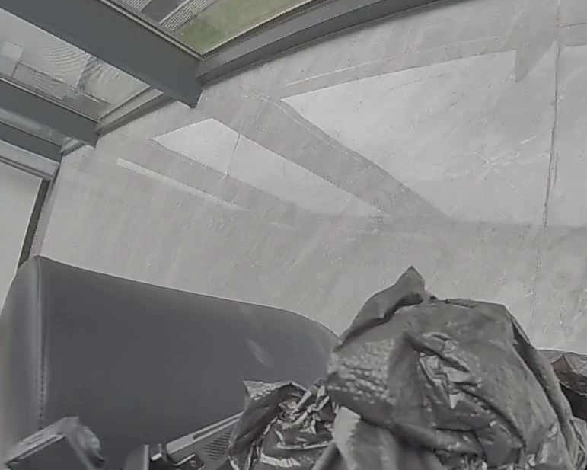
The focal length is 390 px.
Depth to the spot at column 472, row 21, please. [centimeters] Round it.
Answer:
60 centimeters.
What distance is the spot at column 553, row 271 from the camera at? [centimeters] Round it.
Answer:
41 centimeters.
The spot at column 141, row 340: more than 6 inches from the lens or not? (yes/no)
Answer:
Yes.
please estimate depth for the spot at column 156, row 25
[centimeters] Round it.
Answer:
119 centimeters.
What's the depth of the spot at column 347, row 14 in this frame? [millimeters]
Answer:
800 millimeters.
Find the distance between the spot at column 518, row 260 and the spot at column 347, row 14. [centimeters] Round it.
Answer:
65 centimeters.
